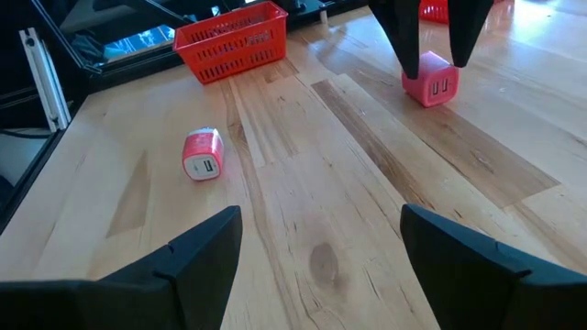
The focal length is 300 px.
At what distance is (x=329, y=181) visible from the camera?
22.3cm

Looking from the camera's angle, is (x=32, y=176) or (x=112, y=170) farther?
(x=32, y=176)

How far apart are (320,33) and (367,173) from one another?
329 millimetres

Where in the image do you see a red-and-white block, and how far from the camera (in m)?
(203, 153), 0.236 m

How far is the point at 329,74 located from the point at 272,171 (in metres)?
0.167

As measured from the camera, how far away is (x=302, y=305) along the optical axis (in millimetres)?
159

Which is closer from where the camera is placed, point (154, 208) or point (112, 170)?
point (154, 208)

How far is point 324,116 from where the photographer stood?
0.289 meters

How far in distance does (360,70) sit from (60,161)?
358 mm

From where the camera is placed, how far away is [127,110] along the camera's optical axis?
40.1cm

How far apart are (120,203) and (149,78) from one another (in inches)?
11.59

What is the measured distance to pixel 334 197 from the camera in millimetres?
210

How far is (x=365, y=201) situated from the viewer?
0.663ft

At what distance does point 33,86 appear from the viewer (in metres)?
0.501

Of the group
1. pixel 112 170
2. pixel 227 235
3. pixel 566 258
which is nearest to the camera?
pixel 227 235

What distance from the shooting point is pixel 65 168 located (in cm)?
32.0

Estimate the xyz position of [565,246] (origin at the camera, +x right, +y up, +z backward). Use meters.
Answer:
(0.138, -0.042, -0.153)

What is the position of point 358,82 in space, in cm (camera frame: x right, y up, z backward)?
(6.4, 9.0, -32.6)
